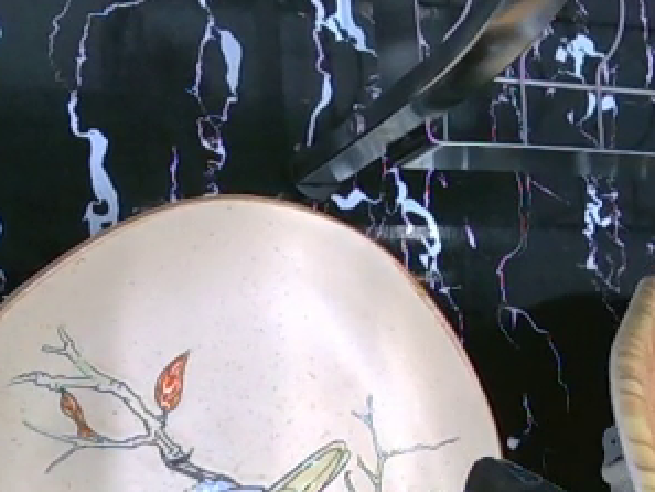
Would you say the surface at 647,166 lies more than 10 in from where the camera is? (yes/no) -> Yes
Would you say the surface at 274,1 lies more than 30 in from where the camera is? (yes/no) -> No
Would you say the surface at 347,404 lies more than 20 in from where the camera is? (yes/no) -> No
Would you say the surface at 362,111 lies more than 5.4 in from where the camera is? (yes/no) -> Yes
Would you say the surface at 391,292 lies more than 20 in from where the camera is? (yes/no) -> No
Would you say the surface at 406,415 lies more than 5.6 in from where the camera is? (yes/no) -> Yes
